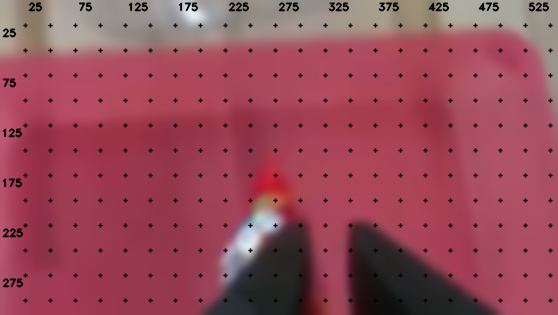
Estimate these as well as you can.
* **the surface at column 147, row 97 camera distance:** 10.3 inches
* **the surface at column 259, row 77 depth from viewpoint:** 10.6 inches
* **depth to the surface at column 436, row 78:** 11.1 inches
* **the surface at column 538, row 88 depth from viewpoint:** 11.4 inches
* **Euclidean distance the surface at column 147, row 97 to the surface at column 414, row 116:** 5.5 inches
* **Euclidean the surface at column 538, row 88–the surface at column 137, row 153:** 8.8 inches
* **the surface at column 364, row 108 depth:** 10.7 inches
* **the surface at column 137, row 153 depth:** 10.1 inches
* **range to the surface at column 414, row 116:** 10.8 inches
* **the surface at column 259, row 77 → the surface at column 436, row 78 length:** 3.8 inches
